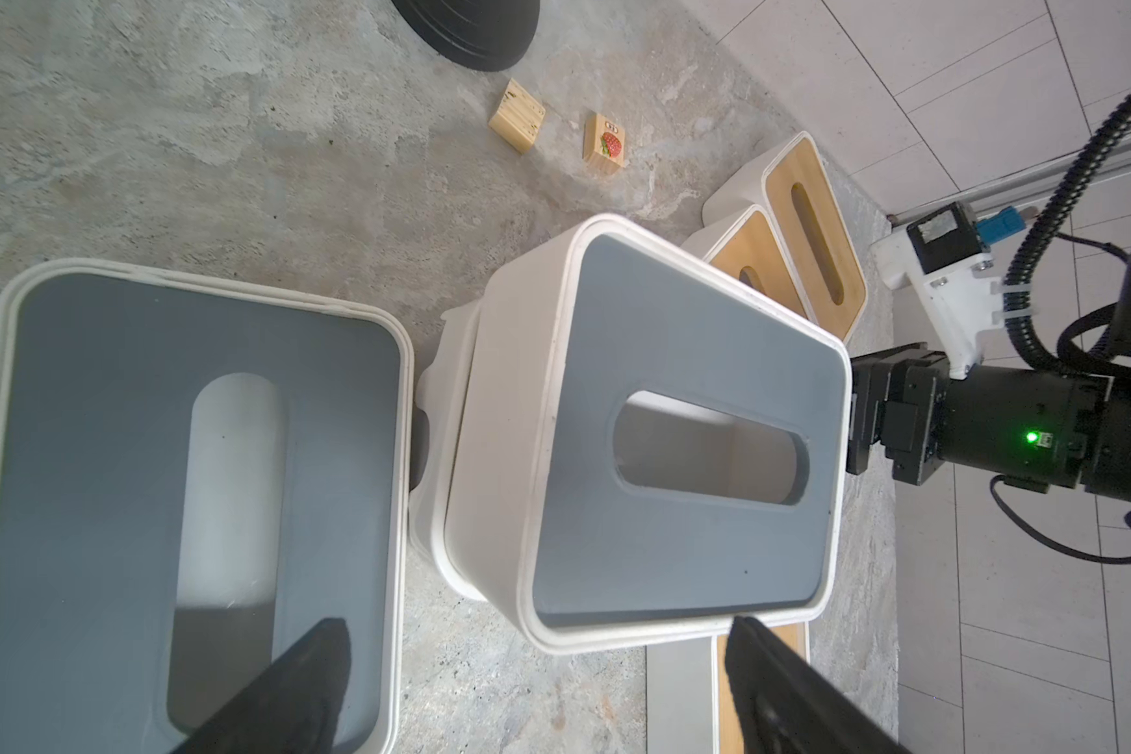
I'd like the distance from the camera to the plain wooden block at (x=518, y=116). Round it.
approx. 28 cm
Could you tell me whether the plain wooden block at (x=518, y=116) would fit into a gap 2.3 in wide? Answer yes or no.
yes
